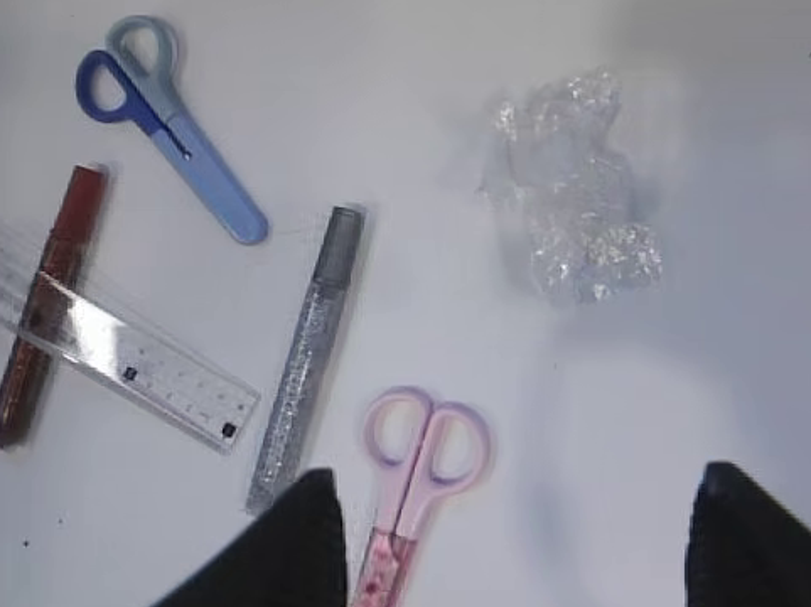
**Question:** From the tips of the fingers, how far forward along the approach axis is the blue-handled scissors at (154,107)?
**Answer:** About 27.7 centimeters along the axis.

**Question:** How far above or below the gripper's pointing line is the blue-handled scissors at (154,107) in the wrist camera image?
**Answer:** 0.5 centimeters up relative to the gripper axis.

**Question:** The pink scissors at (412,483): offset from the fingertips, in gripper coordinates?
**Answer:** The gripper should go 3.6 centimeters left, 12.2 centimeters down and 17.1 centimeters forward.

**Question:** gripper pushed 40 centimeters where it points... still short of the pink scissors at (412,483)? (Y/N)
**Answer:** N

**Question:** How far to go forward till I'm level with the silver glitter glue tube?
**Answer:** Still 21.0 centimeters.

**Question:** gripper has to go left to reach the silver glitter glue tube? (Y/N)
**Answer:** Y

